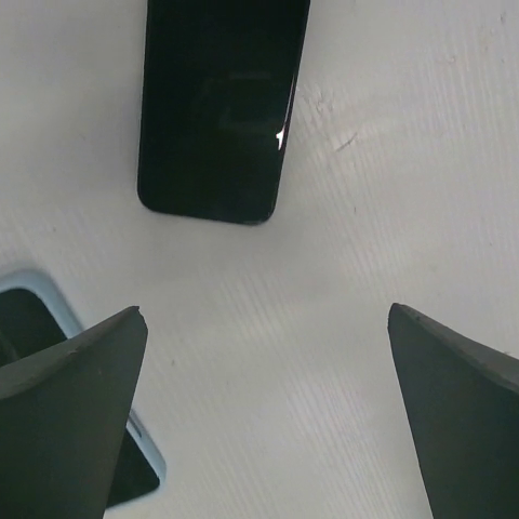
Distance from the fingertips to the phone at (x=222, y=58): 125 mm.
